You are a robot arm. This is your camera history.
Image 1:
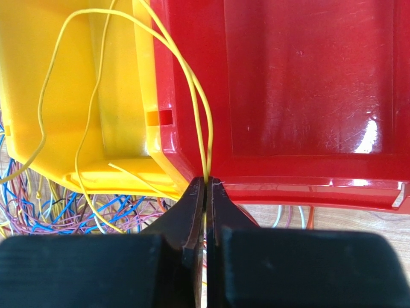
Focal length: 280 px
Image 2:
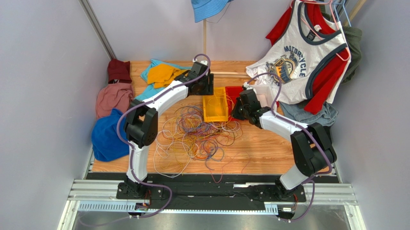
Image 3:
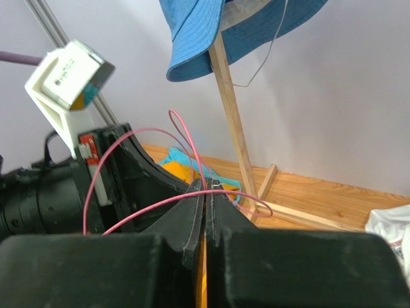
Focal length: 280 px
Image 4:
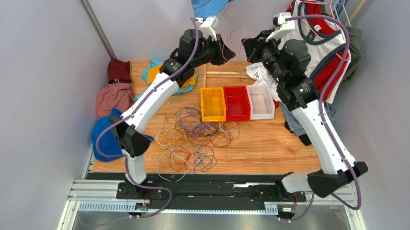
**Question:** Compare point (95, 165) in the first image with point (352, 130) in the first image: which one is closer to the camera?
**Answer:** Point (352, 130) in the first image is nearer the lens.

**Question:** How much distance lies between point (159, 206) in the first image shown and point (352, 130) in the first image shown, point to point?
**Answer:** Estimated: 6.1 inches.

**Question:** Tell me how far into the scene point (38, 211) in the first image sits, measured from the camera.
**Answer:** The depth is 12.1 inches.

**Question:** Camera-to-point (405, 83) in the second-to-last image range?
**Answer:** I'd estimate 17.5 inches.

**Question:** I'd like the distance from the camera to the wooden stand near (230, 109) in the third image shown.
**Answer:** Looks like 17.7 inches.

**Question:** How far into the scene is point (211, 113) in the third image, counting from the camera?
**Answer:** The depth is 28.1 inches.

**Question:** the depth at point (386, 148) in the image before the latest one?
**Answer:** It's 21.5 inches away.

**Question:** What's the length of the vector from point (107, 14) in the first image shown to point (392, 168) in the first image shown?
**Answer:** It comes to 9.1 inches.

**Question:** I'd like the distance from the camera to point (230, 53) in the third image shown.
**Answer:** About 16.2 inches.

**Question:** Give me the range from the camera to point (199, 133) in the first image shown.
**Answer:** Roughly 5.7 inches from the viewpoint.

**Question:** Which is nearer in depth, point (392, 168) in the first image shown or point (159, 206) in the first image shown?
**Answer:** Point (392, 168) in the first image shown is closer.

